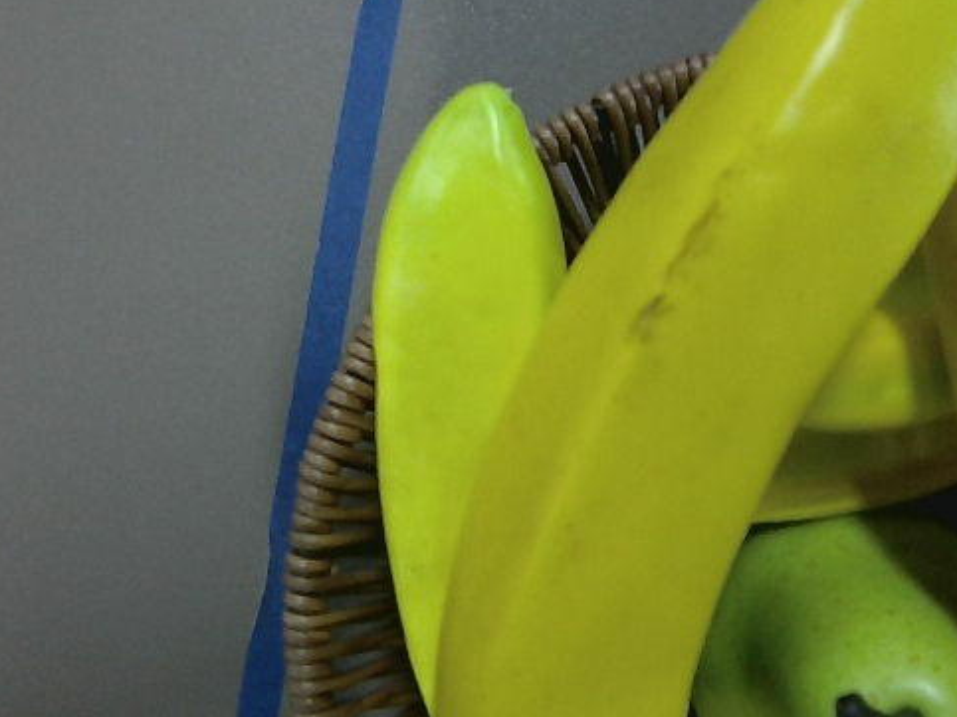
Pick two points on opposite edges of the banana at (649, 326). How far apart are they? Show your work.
True size ≈ 3.7 cm
Endpoints: (561, 288), (812, 398)
Size in pixels = √((812 − 561)² + (398 − 288)²) = 274 px
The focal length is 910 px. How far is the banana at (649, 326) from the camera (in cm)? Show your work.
Depth = focal length × true size ÷ size in pixels = 910 × 3.7 ÷ 274 = 12.3 cm
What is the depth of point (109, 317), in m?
0.226
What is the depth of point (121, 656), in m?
0.225
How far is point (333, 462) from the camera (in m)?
0.187
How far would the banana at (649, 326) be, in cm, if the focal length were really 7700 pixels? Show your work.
Depth = focal length × true size ÷ size in pixels = 7700 × 3.7 ÷ 274 = 104.0 cm
